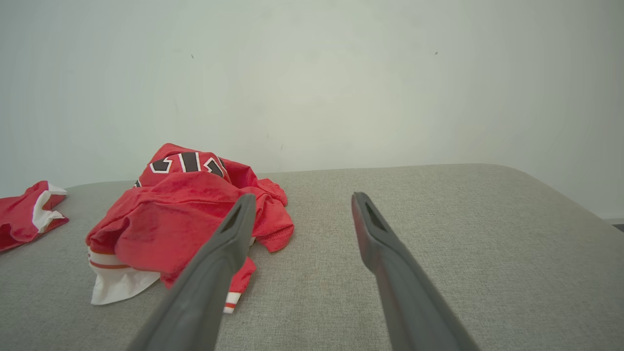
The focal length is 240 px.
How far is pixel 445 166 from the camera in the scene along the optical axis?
0.47m

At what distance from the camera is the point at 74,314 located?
0.22 meters

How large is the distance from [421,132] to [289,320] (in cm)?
56.1

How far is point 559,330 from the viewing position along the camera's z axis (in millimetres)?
177

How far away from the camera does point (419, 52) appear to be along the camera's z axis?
0.53m

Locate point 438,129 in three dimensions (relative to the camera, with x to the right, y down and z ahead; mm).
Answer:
(313, -161, 596)

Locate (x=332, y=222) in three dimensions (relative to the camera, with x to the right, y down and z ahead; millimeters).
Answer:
(25, 36, 308)

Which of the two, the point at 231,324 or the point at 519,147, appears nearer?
the point at 231,324

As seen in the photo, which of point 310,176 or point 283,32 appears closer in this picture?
point 310,176

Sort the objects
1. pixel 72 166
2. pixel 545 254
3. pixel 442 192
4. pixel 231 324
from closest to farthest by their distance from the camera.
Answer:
1. pixel 231 324
2. pixel 545 254
3. pixel 442 192
4. pixel 72 166

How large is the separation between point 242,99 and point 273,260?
48.3 centimetres

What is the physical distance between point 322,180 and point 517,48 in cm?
53.0

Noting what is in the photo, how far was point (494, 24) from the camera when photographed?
0.49 metres

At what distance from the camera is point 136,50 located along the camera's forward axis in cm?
57.1

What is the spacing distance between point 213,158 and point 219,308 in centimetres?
22.1

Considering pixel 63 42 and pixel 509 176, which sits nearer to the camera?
pixel 509 176

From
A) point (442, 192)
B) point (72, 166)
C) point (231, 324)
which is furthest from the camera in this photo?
point (72, 166)

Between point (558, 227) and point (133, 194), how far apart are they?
0.46 m

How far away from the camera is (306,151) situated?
650 millimetres

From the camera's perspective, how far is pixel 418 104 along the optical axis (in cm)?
57.5

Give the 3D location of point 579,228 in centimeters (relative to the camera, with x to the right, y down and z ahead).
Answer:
(32.1, 4.2, 27.5)

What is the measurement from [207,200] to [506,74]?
0.68 meters

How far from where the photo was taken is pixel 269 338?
19.3cm
